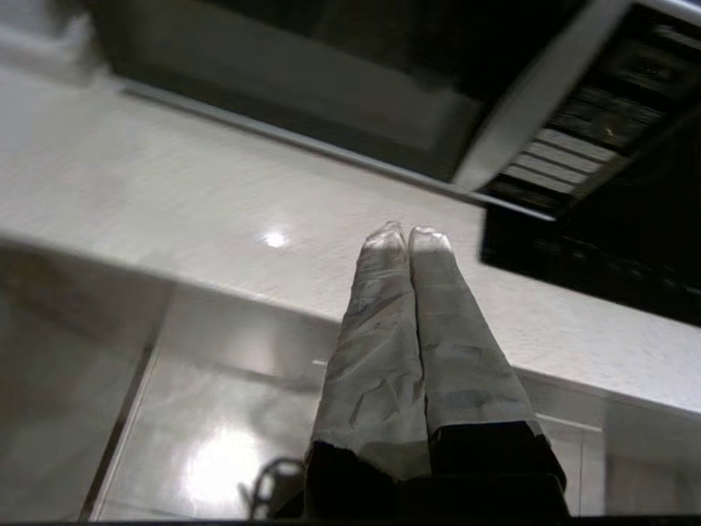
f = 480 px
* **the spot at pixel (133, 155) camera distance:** 50.6 cm
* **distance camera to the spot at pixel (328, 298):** 48.7 cm
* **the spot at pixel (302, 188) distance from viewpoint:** 52.9 cm
